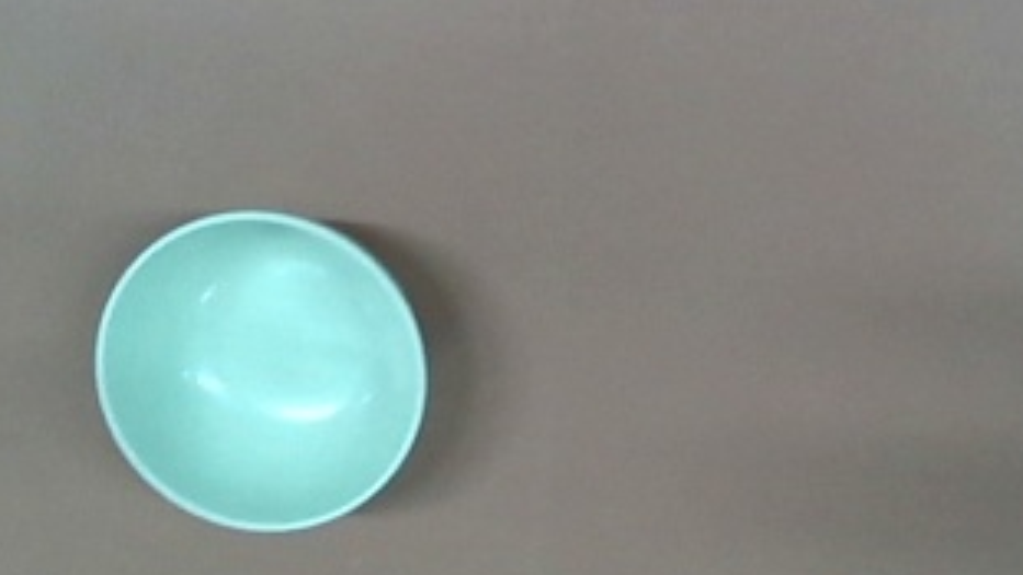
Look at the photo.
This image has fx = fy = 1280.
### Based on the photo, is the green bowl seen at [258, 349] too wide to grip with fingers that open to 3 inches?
Yep.

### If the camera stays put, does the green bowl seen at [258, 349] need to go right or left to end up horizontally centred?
Right.

